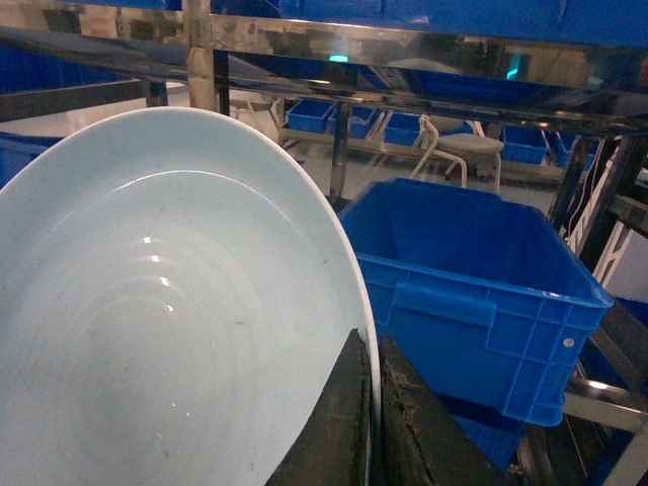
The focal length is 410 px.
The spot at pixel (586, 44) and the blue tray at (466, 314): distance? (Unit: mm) 293
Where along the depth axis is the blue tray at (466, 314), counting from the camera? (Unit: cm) 43.3
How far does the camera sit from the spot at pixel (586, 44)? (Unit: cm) 39.5
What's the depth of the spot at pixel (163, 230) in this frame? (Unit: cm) 14.0
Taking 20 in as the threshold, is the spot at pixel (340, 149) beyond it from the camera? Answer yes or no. yes
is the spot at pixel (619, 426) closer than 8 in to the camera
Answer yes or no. no
